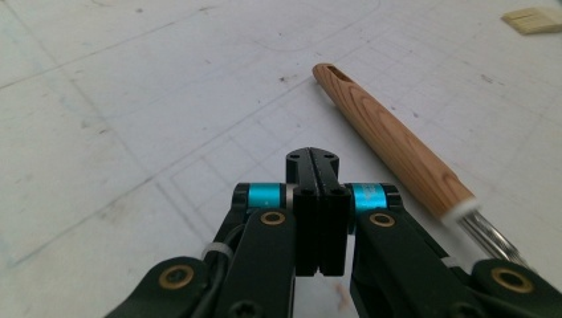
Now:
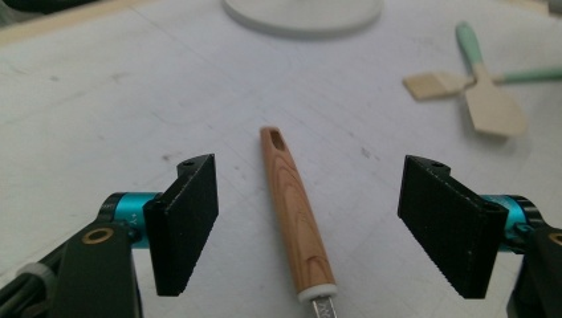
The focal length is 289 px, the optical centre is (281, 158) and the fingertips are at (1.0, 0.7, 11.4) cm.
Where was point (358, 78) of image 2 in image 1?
[455, 15]
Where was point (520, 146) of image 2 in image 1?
out of view
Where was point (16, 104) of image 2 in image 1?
[109, 32]
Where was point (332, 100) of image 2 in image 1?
[434, 33]
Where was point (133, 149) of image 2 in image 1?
[245, 71]
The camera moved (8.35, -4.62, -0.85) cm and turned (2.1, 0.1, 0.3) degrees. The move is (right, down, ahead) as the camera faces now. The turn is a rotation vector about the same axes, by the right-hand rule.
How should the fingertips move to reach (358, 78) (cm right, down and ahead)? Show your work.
Match in image 1: (455, 15)
Lens distortion: small
Corrected for the turn = (455, 15) rotated by (-2.1, -0.1, -0.3) degrees = (451, 27)
Parallax in x = 451 - 358 = 93 px
Pixels from centre = 451 - 281 = 170 px
Depth = (focal length · move right - pixels from centre · move ahead) / parallax = (289 · 8.35 - 170 · (-0.85)) / 93 = (2413.15 - (-144.5)) / 93 = 2557.65 / 93 = 27.5 cm
Right of the camera = (x - centre x) · depth / focal length = (358 - 281) · 27.5 / 289 = 7.3 cm
Down from the camera = (y - centre y) · depth / focal length = (78 - 158) · 27.5 / 289 = -7.6 cm
Offset = (right, down, depth) - fingertips = (7.3, -7.6, 27.5) - (1.0, 0.7, 11.4) = (6.3, -8.3, 16.1) cm
Between the fingers? no
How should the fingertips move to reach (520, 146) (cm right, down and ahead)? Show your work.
Match in image 1: out of view, so can't triangulate
Depth by eye ≈ 22.4 cm
Right of the camera ≈ 18.8 cm
Down from the camera ≈ -1.0 cm
Offset = (right, down, depth) - fingertips = (18.8, -1.0, 22.4) - (1.0, 0.7, 11.4) = (17.8, -1.7, 11.0) cm
Between the fingers? no
